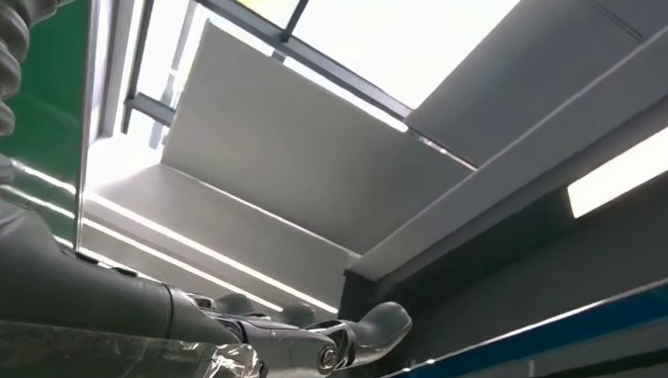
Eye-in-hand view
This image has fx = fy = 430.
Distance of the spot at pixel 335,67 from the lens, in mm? 2771 mm
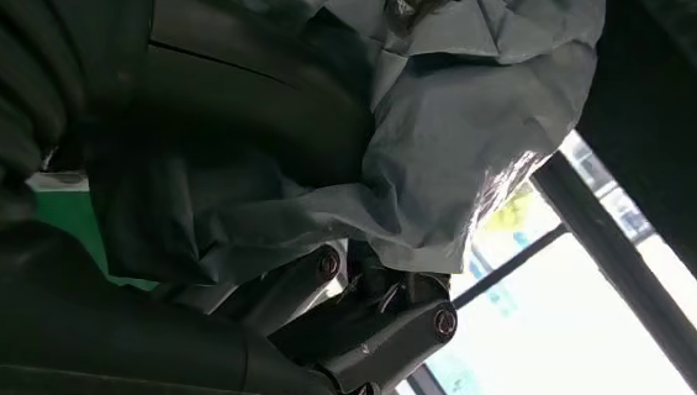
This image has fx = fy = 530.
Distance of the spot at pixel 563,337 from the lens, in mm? 2283 mm
